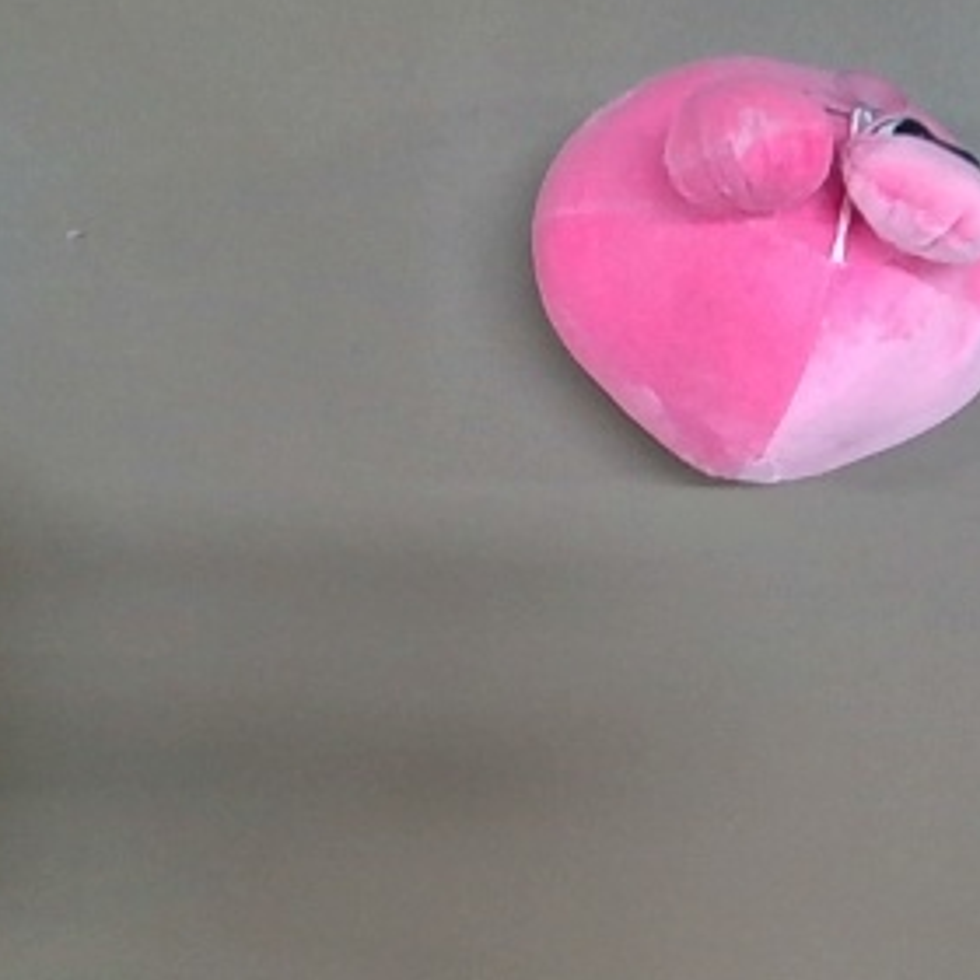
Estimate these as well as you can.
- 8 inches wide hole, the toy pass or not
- Yes
